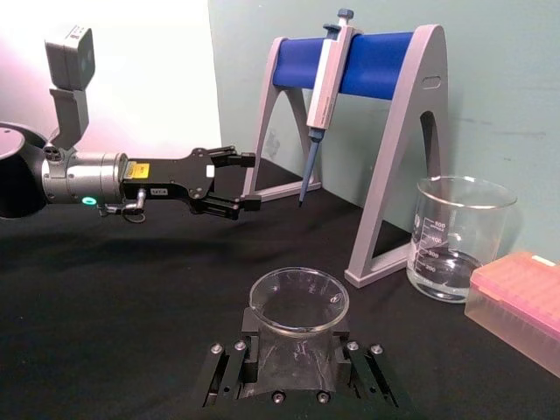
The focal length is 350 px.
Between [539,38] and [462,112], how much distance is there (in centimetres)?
9.9

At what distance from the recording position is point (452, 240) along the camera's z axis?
0.345 metres

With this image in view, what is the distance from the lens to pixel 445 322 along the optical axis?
34.6cm

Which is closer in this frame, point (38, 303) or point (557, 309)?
point (557, 309)

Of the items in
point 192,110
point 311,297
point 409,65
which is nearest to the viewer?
point 311,297

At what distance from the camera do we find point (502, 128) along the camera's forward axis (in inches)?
14.66

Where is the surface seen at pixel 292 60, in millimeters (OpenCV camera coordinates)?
(22, -223, 511)

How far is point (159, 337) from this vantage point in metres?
0.334

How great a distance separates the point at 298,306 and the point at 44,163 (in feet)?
1.051

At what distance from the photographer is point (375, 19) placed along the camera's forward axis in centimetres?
48.6

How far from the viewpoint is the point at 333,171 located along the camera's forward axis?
0.653 meters

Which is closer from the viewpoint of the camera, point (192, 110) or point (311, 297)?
point (311, 297)

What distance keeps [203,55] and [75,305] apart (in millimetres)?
855

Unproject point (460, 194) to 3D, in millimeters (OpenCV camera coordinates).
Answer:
(207, -18, 389)

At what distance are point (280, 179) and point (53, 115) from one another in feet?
2.178

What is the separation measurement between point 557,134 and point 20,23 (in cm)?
107.9

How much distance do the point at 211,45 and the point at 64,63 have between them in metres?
0.840

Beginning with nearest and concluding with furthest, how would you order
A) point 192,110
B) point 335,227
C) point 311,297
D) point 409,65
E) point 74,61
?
point 311,297
point 74,61
point 409,65
point 335,227
point 192,110

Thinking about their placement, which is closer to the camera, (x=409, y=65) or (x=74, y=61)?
(x=74, y=61)

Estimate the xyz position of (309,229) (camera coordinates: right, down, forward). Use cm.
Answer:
(4.8, 3.0, 53.1)

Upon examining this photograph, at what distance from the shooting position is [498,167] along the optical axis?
1.265ft

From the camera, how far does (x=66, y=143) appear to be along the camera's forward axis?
331mm

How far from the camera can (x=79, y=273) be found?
17.15 inches
